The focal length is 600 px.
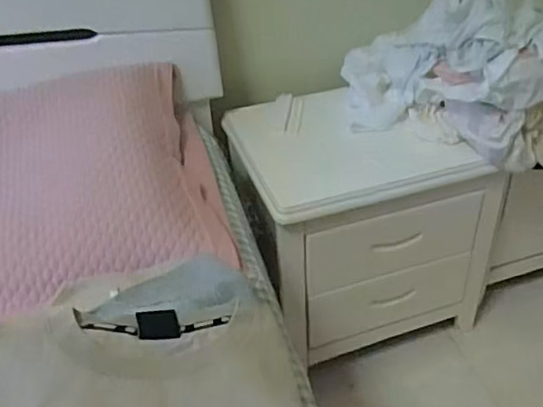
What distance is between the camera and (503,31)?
102.8cm

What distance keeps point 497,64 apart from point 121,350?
0.786 meters

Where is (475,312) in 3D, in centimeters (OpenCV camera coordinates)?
(49.7, 26.5, 143.4)

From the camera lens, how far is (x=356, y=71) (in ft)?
4.085

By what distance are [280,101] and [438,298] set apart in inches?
21.89

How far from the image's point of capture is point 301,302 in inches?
45.43

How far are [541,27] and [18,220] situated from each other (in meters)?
0.912

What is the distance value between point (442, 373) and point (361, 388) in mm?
215

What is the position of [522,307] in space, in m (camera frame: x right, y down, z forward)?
(0.643, 0.266, 1.501)

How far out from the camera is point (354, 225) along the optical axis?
107.7 cm

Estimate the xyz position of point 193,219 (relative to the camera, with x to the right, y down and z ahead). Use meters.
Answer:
(-0.108, 0.022, 0.846)

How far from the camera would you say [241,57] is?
1.371 m

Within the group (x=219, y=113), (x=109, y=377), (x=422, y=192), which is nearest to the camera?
(x=109, y=377)

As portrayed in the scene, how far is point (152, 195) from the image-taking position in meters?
0.849

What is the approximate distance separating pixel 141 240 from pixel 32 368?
28.8 centimetres

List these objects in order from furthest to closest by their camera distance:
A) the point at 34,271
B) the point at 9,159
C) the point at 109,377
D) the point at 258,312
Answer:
the point at 9,159, the point at 34,271, the point at 258,312, the point at 109,377

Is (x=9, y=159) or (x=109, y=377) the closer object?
(x=109, y=377)

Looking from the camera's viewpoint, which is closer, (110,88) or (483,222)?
(110,88)

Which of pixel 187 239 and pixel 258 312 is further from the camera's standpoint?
pixel 187 239

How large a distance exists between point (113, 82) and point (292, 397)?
0.630 m

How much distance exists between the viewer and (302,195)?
1036 millimetres

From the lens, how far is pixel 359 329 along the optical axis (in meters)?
1.257

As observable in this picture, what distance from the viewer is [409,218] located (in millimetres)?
1100
